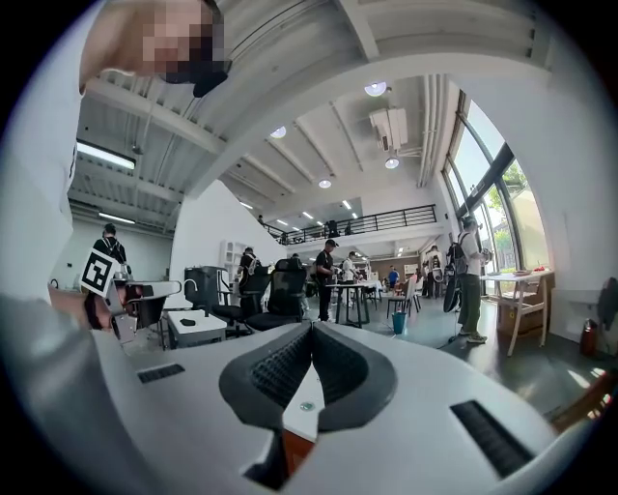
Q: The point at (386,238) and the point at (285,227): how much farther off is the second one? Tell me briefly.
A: The gap is 4.05 m.
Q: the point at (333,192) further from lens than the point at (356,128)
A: yes
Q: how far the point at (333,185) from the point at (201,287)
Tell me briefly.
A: approx 7.60 m
